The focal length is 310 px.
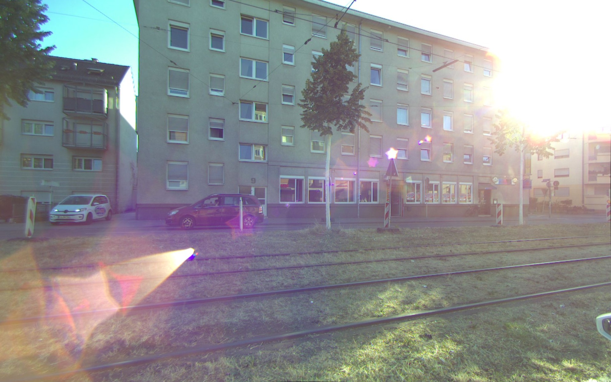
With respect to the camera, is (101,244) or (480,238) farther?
(480,238)

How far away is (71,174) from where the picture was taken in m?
28.9

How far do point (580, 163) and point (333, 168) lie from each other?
143 ft

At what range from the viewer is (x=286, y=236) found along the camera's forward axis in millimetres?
9782

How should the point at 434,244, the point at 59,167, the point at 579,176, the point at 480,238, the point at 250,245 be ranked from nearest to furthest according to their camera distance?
the point at 250,245, the point at 434,244, the point at 480,238, the point at 59,167, the point at 579,176

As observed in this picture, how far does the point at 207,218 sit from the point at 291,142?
31.5 ft

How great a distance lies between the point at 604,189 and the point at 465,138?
2393cm

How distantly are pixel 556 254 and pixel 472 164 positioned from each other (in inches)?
905

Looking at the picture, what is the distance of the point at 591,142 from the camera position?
1777 inches

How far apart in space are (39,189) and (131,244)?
1106 inches

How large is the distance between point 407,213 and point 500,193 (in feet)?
37.7

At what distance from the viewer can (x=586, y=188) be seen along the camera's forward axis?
45313mm

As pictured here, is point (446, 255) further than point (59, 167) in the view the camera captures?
No

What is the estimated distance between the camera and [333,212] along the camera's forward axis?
76.0 ft

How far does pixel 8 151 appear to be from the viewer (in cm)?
2722

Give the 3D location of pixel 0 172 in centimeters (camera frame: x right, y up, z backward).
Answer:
(-2648, 171, -2703)

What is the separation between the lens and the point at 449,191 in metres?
27.9

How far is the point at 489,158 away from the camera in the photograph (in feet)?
98.0

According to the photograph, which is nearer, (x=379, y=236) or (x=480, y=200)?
(x=379, y=236)

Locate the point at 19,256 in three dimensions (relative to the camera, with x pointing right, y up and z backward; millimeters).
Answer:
(-6084, -1269, -6603)

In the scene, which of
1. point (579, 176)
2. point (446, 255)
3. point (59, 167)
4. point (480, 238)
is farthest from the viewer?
point (579, 176)

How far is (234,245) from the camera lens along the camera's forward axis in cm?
847

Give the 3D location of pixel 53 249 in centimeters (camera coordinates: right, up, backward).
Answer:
(-582, -124, -717)
